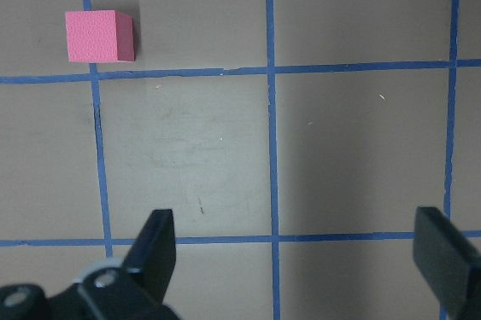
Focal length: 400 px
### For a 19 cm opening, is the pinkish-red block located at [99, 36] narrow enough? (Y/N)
Y

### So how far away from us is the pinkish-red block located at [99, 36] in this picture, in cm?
47 cm

